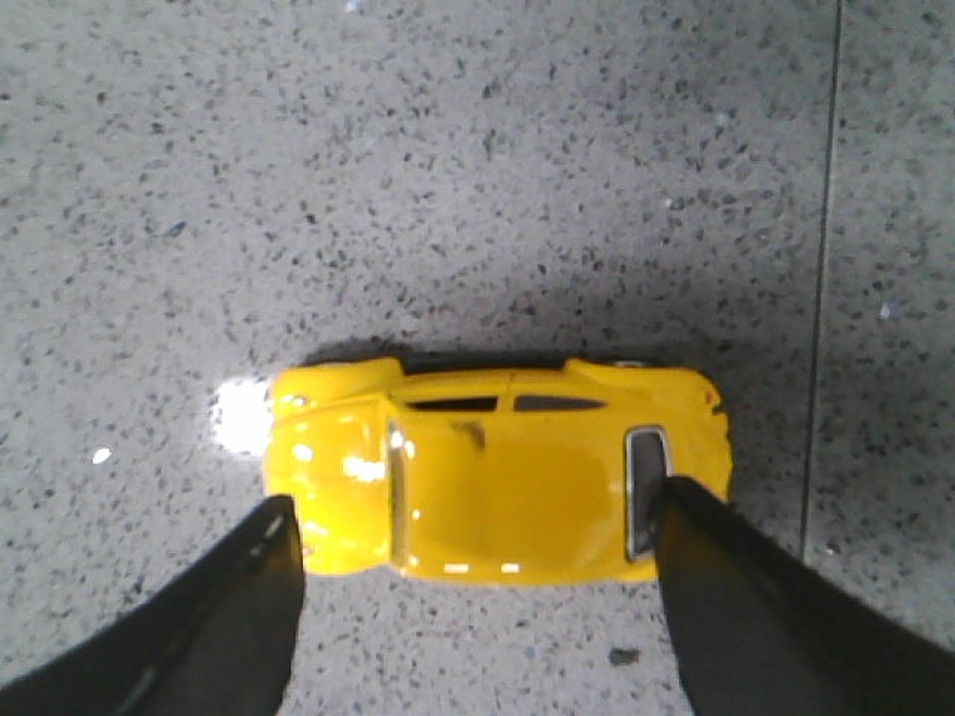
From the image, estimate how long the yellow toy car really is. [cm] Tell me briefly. Taking its longest dimension, the yellow toy car measures about 10.0 cm.
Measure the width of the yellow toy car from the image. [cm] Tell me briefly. The physical width of the yellow toy car comes out to 4.4 cm.
